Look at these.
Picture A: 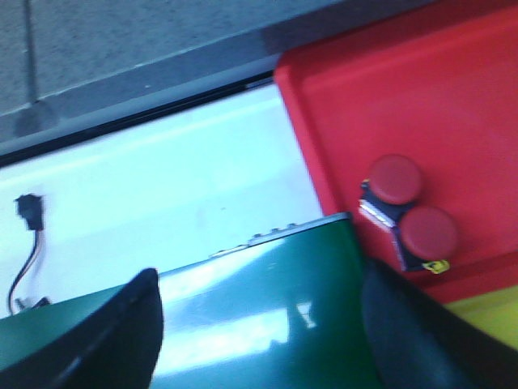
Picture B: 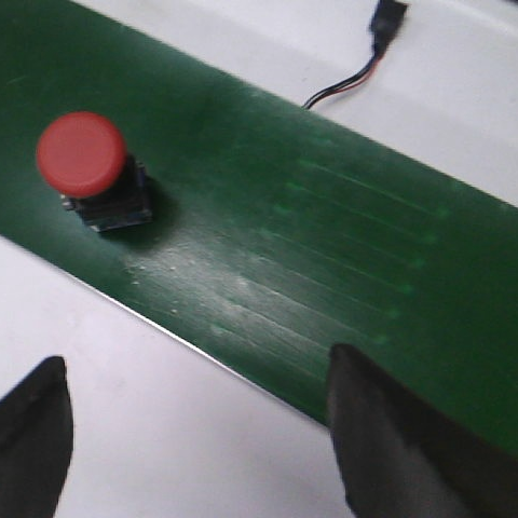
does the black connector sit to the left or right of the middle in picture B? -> right
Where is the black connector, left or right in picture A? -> left
